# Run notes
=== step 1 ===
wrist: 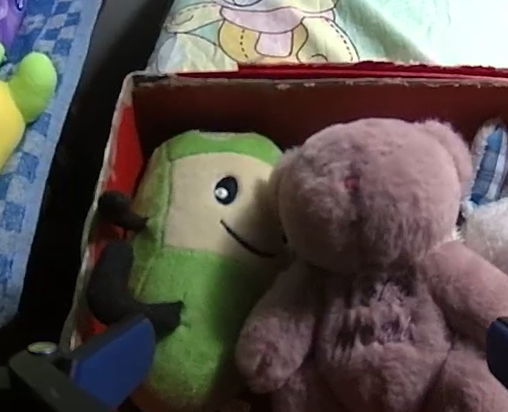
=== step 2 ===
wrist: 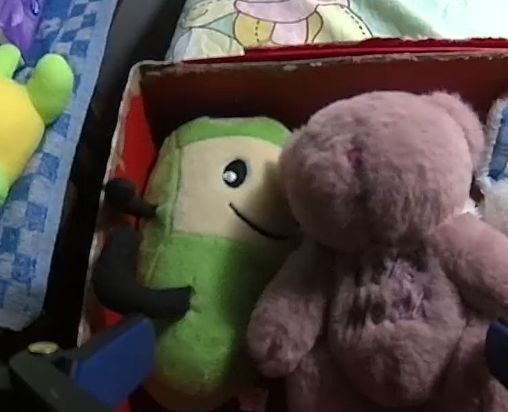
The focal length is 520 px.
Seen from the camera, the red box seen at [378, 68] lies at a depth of 21.6 centimetres.
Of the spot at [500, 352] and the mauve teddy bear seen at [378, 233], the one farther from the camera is the mauve teddy bear seen at [378, 233].
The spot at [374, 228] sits 15.3 centimetres from the camera.
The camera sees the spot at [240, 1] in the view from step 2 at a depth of 44.8 centimetres.
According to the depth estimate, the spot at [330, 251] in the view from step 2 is 16.8 centimetres from the camera.
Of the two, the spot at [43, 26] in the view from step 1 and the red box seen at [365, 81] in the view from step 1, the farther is the spot at [43, 26] in the view from step 1.
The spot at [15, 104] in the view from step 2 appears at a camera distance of 36.5 centimetres.
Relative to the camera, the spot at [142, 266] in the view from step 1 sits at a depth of 19.2 centimetres.
